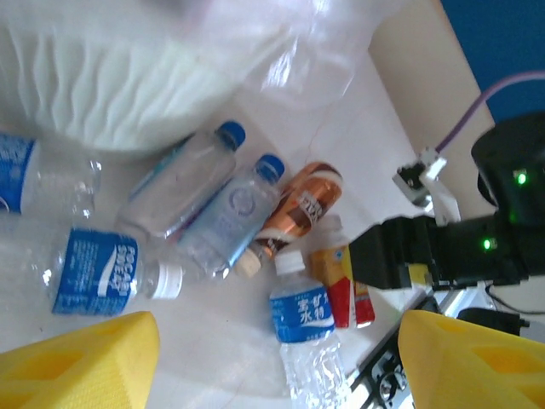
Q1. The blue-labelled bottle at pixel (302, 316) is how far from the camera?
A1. 32.4 cm.

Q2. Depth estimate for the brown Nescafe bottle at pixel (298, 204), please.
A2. 36.4 cm.

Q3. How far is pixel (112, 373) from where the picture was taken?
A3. 7.1 cm.

